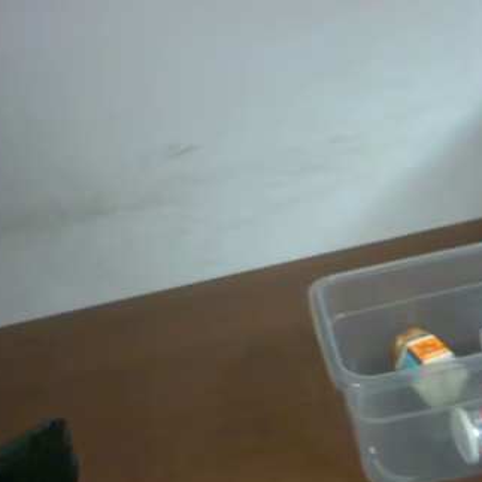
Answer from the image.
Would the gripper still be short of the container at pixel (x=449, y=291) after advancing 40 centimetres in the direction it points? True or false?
false

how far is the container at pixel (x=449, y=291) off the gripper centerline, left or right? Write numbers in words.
right eleven centimetres

